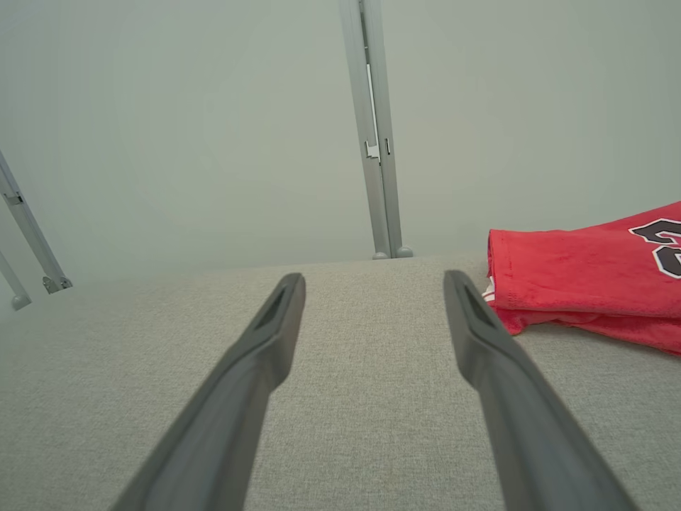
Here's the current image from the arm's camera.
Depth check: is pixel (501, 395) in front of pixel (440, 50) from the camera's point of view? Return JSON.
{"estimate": true}
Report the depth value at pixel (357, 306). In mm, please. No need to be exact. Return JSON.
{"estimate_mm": 404}
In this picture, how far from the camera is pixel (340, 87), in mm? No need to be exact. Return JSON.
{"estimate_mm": 708}
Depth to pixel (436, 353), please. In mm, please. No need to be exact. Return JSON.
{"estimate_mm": 312}
